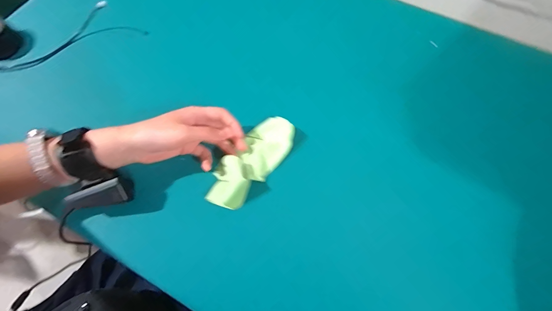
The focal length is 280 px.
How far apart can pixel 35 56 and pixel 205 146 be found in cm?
34.9

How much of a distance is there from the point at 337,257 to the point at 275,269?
0.116 meters

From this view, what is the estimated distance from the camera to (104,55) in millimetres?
543

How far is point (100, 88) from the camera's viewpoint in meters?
0.581

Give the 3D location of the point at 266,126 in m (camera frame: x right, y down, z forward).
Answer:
(-0.013, -0.042, 0.396)

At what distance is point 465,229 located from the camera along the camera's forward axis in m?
0.411

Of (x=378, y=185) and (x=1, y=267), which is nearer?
(x=378, y=185)

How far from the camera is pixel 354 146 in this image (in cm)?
55.2

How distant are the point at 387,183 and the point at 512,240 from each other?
7.59 inches

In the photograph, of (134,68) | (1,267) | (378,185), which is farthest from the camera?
(1,267)

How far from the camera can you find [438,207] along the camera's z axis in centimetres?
45.3

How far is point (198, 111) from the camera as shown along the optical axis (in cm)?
35.2

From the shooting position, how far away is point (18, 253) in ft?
3.446

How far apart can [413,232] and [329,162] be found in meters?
0.195

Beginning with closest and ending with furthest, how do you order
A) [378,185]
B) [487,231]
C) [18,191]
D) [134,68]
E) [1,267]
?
[18,191] < [487,231] < [378,185] < [134,68] < [1,267]

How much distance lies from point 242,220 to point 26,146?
1.175 feet

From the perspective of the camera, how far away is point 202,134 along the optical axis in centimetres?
34.0

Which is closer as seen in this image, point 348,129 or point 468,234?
point 468,234

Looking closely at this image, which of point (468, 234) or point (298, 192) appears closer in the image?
point (468, 234)

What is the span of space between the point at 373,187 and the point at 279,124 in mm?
248

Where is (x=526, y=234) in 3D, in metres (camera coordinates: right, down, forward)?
(0.325, 0.102, 0.358)

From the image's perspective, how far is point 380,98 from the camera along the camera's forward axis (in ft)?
1.767

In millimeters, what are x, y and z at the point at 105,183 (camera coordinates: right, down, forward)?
(-203, 33, 327)
